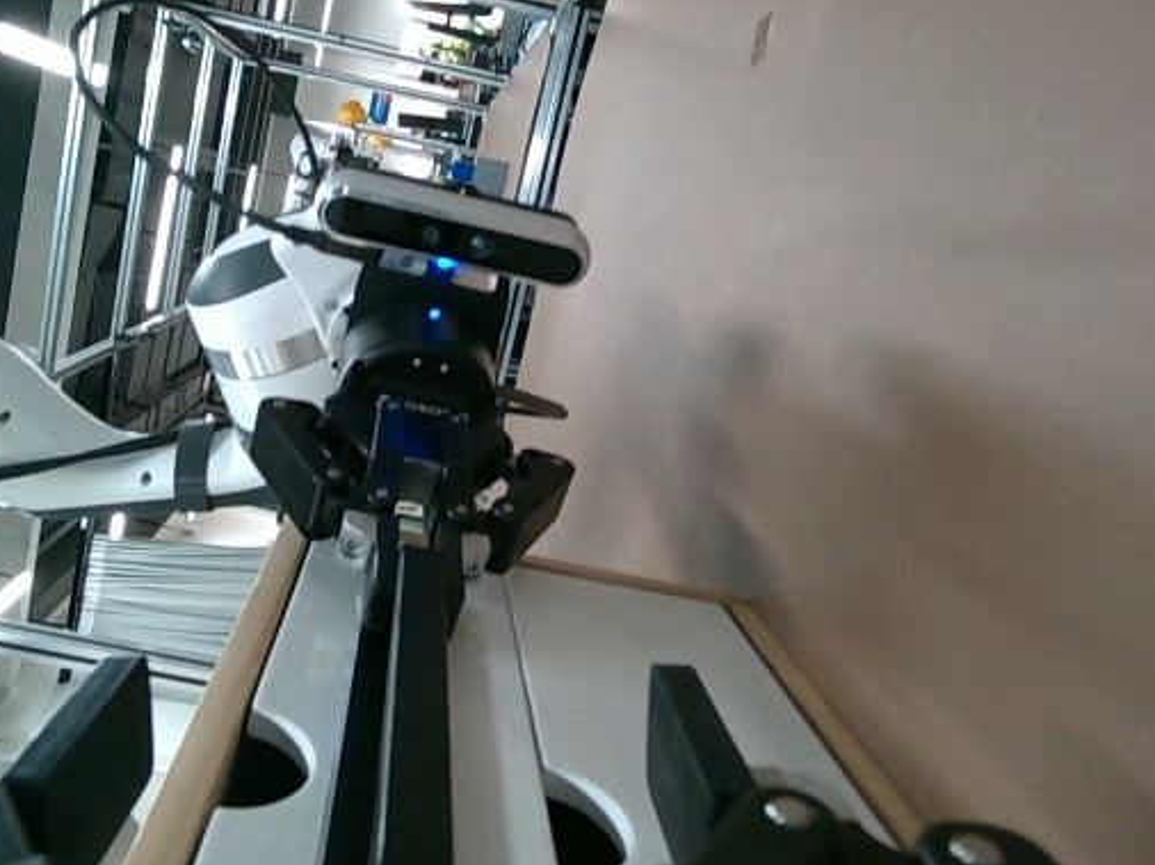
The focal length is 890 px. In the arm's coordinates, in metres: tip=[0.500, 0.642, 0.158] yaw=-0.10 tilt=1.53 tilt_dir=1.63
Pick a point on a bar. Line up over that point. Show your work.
Bar: pixel (414, 726)
Where the gripper would land: right of the picture
Offset right in the picture ≈ -0.019 m
Offset up in the picture ≈ 0.013 m
Picture right, in the arm's axes = (cos(yaw), sin(yaw)) = (cos(-0.10), sin(-0.10)) = (0.995, -0.100)
Picture up, in the arm's axes = (-sin(yaw), cos(yaw)) = (0.100, 0.995)
Move = offset right * picture right + offset up * picture up = -0.019 * (0.995, -0.100) + 0.013 * (0.100, 0.995) = (-0.018, 0.015) m
Goal = tip + move = (0.500, 0.642) + (-0.018, 0.015) = (0.482, 0.657) m
Distance to move = sqrt((-0.018)^2 + 0.015^2) = 0.023 m
Lined up before moving (within 0.02 m)? 0.023 >= 0.02, so no
